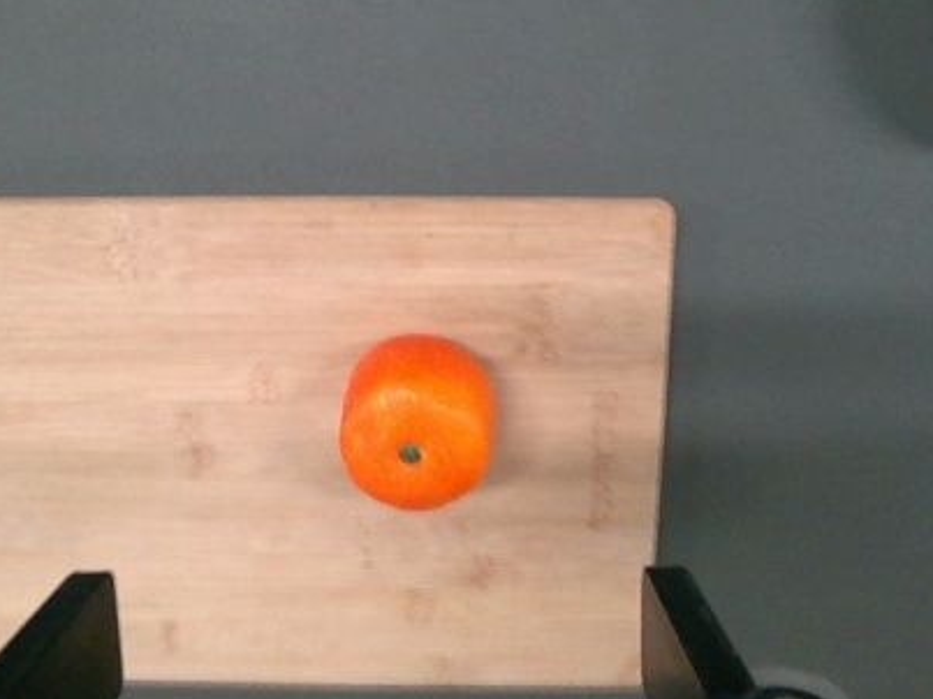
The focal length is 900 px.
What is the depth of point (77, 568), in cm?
43.0
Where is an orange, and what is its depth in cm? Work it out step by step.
Pixel: (417, 420)
Edge pixels: (419, 334), (419, 510)
Apparent span = 510 - 334 = 176 px
Physical span ≈ 7.3 cm
Distance from the camera = focal length * physical span / apparent span = 900 * 7.3 / 176 = 37.3 cm
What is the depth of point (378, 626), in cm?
43.5
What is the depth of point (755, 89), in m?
0.384
